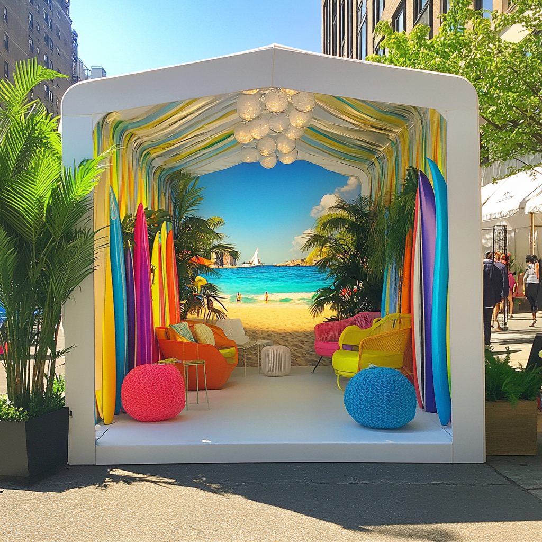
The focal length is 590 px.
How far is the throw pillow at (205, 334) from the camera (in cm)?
760.0
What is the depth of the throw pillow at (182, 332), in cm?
712.9
